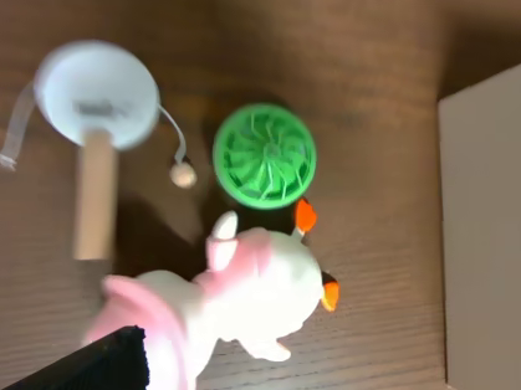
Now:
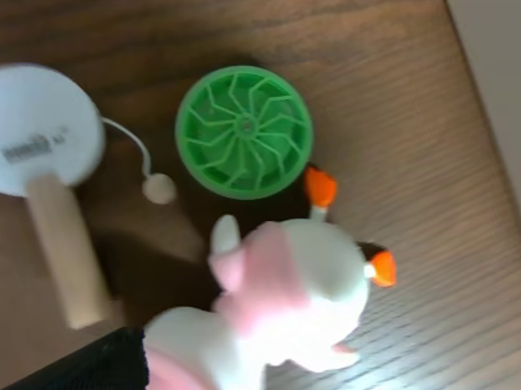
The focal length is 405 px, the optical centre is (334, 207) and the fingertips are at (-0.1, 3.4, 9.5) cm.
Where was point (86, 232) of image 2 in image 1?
[115, 188]
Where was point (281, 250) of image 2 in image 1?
[264, 248]
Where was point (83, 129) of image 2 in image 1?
[143, 110]
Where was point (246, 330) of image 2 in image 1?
[217, 301]
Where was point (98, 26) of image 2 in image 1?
[184, 41]
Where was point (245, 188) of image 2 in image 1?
[252, 196]
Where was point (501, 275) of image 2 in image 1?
[417, 332]
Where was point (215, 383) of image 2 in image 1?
[186, 329]
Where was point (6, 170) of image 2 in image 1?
[74, 120]
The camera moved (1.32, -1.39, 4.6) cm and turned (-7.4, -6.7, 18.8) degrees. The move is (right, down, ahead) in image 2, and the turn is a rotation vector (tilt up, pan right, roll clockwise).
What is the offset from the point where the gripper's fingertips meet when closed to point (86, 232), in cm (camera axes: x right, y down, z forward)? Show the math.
Match in image 1: (115, 188)
Lens distortion: small
Corrected for the turn = (115, 188) rotated by (7.4, 6.7, -18.8) degrees = (168, 199)
Parallax in x = 168 - 86 = 82 px
Pixels from centre = 168 - 334 = -166 px
Depth = (focal length * move right - pixels from centre * move ahead) / parallax = (405 * 1.32 - (-166) * 4.6) / 82 = (534.6 - (-763.6)) / 82 = 1298.2 / 82 = 15.8 cm
Right of the camera = (x - centre x) * depth / focal length = (86 - 334) * 15.8 / 405 = -9.7 cm
Down from the camera = (y - centre y) * depth / focal length = (232 - 207) * 15.8 / 405 = 1.0 cm
From the fingertips = (right, down, depth) - fingertips = (-9.7, 1.0, 15.8) - (-0.1, 3.4, 9.5) = (-9.6, -2.4, 6.3) cm
Would closing now pinch that exact spot? no
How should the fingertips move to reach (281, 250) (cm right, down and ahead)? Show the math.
Match in image 1: (264, 248)
Lens distortion: small
Corrected for the turn = (264, 248) rotated by (7.4, 6.7, -18.8) degrees = (320, 209)
Parallax in y = 209 - 250 = -41 px
Pixels from centre = 209 - 207 = 2 px
Depth = (focal length * move down - pixels from centre * move ahead) / parallax = (405 * (-1.39) - 2 * 4.6) / (-41) = (-562.95 - 9.2) / (-41) = -572.15 / (-41) = 14.0 cm
Right of the camera = (x - centre x) * depth / focal length = (281 - 334) * 14.0 / 405 = -1.8 cm
Down from the camera = (y - centre y) * depth / focal length = (250 - 207) * 14.0 / 405 = 1.5 cm
From the fingertips = (right, down, depth) - fingertips = (-1.8, 1.5, 14.0) - (-0.1, 3.4, 9.5) = (-1.7, -1.9, 4.5) cm
Would closing now pinch that exact spot? no
